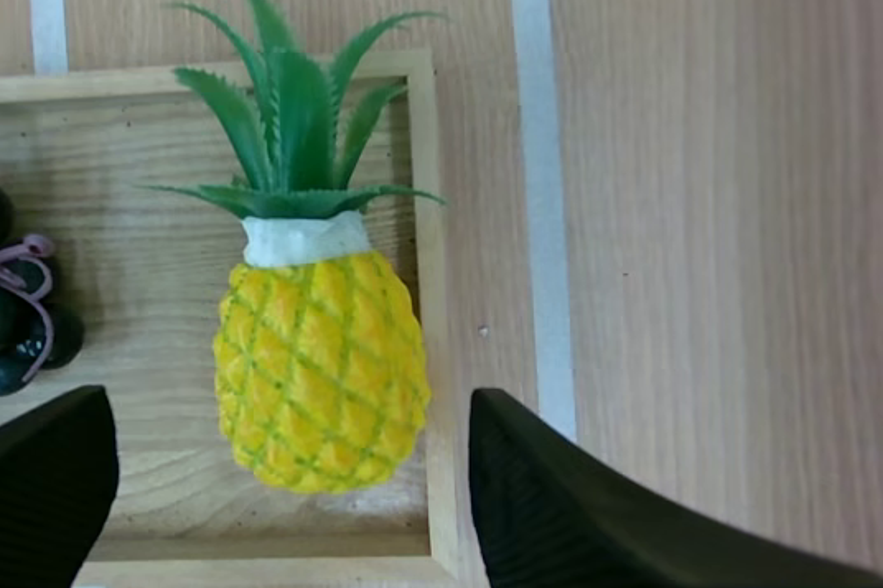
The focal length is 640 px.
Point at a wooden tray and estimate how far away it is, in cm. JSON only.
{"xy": [71, 142], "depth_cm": 20.9}
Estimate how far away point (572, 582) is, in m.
0.071
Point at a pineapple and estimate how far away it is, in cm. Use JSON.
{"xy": [317, 345], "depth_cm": 15.0}
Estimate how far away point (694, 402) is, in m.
0.207
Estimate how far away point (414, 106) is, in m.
0.187
